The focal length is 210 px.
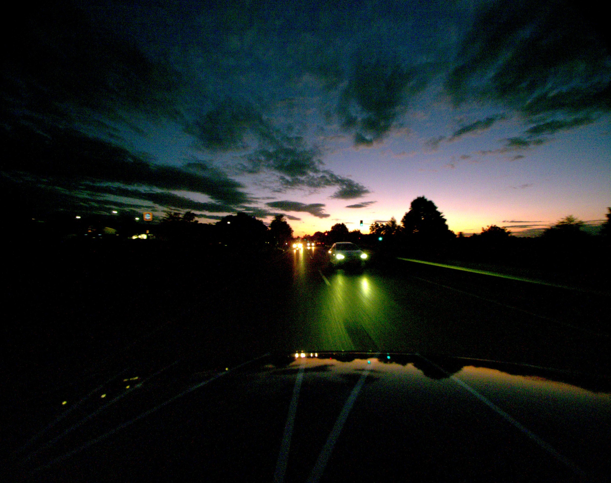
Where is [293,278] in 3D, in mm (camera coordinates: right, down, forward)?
(-608, 1569, 9751)

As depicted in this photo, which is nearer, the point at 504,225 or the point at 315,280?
the point at 315,280

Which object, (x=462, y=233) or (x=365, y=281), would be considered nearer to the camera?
(x=365, y=281)

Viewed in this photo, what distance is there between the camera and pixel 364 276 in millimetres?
9684

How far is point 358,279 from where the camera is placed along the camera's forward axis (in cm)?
908

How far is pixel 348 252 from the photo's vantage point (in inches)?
550

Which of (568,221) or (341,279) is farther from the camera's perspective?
(568,221)

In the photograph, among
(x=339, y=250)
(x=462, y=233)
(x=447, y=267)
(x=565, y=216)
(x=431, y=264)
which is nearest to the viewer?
(x=447, y=267)

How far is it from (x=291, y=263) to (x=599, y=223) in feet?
284

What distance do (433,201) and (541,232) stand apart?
147 feet

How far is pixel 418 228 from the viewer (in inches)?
1804

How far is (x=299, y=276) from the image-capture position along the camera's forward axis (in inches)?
402

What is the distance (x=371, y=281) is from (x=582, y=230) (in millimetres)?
88149

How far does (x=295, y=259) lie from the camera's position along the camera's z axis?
66.1 feet

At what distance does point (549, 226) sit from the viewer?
6295cm

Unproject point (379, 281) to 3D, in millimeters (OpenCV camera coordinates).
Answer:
(2933, 1494, 8640)

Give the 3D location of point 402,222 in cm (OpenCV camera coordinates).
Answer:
(2149, -477, 4805)

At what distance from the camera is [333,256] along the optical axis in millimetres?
13863

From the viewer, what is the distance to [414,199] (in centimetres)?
4810

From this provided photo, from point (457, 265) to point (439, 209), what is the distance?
4963 cm

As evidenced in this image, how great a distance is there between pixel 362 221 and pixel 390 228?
8.14m

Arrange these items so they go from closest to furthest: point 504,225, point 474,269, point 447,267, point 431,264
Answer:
point 474,269 → point 447,267 → point 431,264 → point 504,225

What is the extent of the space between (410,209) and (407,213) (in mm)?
3093
